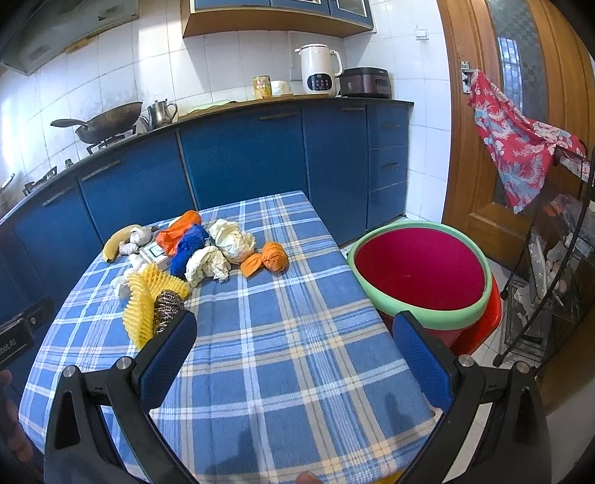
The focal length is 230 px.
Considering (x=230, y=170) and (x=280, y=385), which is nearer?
(x=280, y=385)

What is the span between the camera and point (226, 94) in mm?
1053

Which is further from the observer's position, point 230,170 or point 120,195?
point 230,170

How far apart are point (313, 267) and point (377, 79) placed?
4.234ft

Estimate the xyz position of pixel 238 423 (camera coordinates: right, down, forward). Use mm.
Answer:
(-49, 151, 147)

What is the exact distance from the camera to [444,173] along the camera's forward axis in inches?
44.26

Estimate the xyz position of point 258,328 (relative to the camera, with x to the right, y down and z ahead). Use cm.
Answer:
(-4.3, 9.3, 23.8)

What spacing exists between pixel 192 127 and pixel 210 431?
30.54 inches

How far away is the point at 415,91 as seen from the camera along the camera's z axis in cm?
102.5

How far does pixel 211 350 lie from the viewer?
215 millimetres

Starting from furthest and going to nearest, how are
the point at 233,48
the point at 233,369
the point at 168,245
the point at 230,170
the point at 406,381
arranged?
the point at 233,48
the point at 230,170
the point at 168,245
the point at 233,369
the point at 406,381

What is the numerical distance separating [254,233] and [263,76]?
76.9cm

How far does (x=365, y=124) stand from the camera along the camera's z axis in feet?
3.29

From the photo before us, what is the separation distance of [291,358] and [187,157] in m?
0.71

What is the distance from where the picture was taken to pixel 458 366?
0.192 ft

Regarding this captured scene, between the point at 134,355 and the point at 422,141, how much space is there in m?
1.53

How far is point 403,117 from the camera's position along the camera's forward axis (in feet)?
3.68

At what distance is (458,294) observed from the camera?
0.36m

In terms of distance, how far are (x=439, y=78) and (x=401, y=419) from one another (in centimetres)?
143.1

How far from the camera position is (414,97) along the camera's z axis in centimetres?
105.0

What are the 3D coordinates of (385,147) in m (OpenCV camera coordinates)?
(0.482, -0.520, 1.139)

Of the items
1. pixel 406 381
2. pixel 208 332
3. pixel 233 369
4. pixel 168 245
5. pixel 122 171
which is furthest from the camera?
pixel 122 171

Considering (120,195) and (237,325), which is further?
(120,195)
